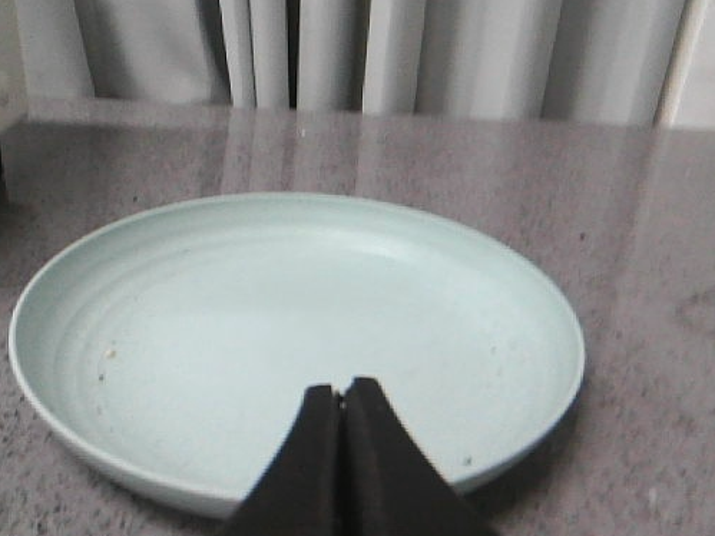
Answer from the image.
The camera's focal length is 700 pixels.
As seen in the photo, which lies farther from the camera: point (19, 221) or point (219, 17)? That would be point (219, 17).
